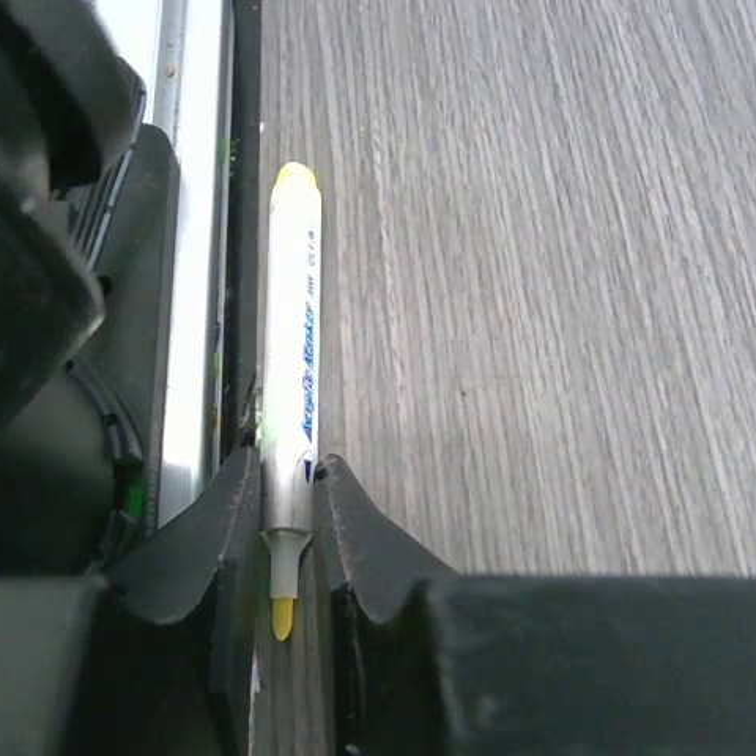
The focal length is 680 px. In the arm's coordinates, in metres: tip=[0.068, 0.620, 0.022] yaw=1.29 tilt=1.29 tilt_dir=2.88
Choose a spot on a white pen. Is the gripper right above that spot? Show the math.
White pen: at (289, 429)
Where the gripper would land: (283, 469)
Offset right in the picture ≈ 0.002 m
Offset up in the picture ≈ 0.006 m
Picture right, in the arm's axes = (cos(yaw), sin(yaw)) = (cos(1.29), sin(1.29)) = (0.277, 0.961)
Picture up, in the arm's axes = (-sin(yaw), cos(yaw)) = (-0.961, 0.277)
Move = offset right × picture right + offset up × picture up = 0.002 × (0.277, 0.961) + 0.006 × (-0.961, 0.277) = (-0.005, 0.004) m
Goal = tip + move = (0.068, 0.620) + (-0.005, 0.004) = (0.063, 0.624) m
Distance to move = √((-0.005)² + 0.004²) = 0.006 m
Lined up (within 0.02 m)? 0.006 < 0.02, so yes
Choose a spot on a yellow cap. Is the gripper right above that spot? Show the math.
Yellow cap: at (293, 172)
Where the gripper would land: (283, 469)
Offset right in the picture ≈ 0.003 m
Offset up in the picture ≈ 0.075 m
Picture right, in the arm's axes = (cos(yaw), sin(yaw)) = (cos(1.29), sin(1.29)) = (0.277, 0.961)
Picture up, in the arm's axes = (-sin(yaw), cos(yaw)) = (-0.961, 0.277)
Move = offset right × picture right + offset up × picture up = 0.003 × (0.277, 0.961) + 0.075 × (-0.961, 0.277) = (-0.071, 0.024) m
Goal = tip + move = (0.068, 0.620) + (-0.071, 0.024) = (-0.003, 0.644) m
Distance to move = √((-0.071)² + 0.024²) = 0.075 m
Lined up (within 0.02 m)? 0.075 ≥ 0.02, so no
